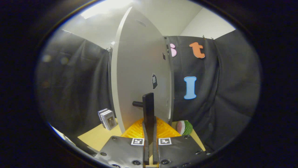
What is the depth value of the watermelon-slice toy seen at (x=184, y=128)?
Options: 971 mm | 562 mm

562 mm

What is the depth value of the point at (x=175, y=48)?
Options: 1346 mm | 780 mm

780 mm

What is the depth value of the orange ribbed mat seen at (x=163, y=128)?
Options: 11 mm | 95 mm | 46 mm | 22 mm

95 mm

What is the depth value of the point at (x=206, y=74)?
Options: 1524 mm | 700 mm

700 mm

What is the depth value of the point at (x=198, y=78)?
Options: 741 mm | 2156 mm | 1264 mm

741 mm

What is the depth value of the point at (x=169, y=48)?
Options: 708 mm | 397 mm

397 mm

Distance of the orange ribbed mat seen at (x=163, y=128) relative to the point at (x=198, y=78)?
Options: 2848 mm | 1557 mm | 851 mm | 5211 mm

851 mm

am i right that the point at (x=171, y=88) is further from camera than the point at (x=96, y=85)
Options: Yes | No

No

